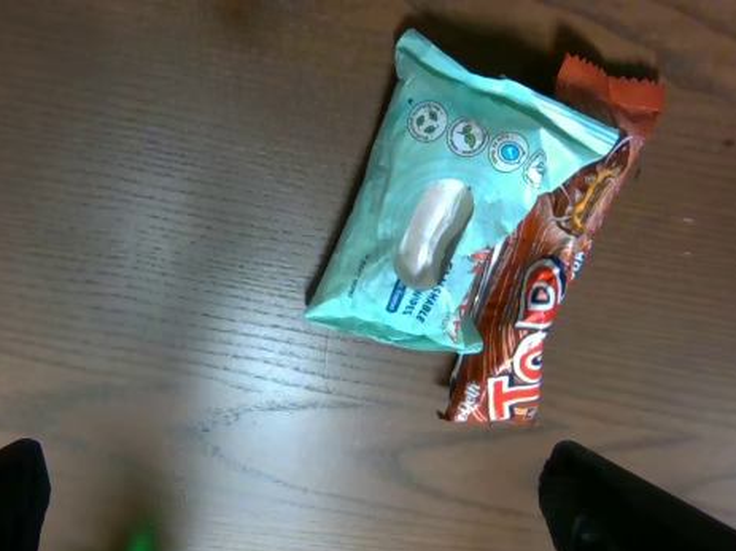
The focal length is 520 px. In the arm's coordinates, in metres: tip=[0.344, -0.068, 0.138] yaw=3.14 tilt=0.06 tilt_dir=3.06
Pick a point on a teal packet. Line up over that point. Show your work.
Teal packet: pixel (482, 143)
Where the gripper would land: (270, 214)
Error right in the image ≈ 0.073 m
Error up in the image ≈ 0.039 m
Image right, in the arm's axes = (cos(yaw), sin(yaw)) = (cos(3.14), sin(3.14)) = (-1.000, 0.002)
Image up, in the arm's axes = (-sin(yaw), cos(yaw)) = (-0.002, -1.000)
Move = error right × image right + error up × image up = 0.073 × (-1.000, 0.002) + 0.039 × (-0.002, -1.000) = (-0.073, -0.039) m
Target = tip + move = (0.344, -0.068) + (-0.073, -0.039) = (0.271, -0.107) m
Length of the move = √((-0.073)² + (-0.039)²) = 0.083 m
Already lined up (within 0.02 m)? 0.083 ≥ 0.02, so no
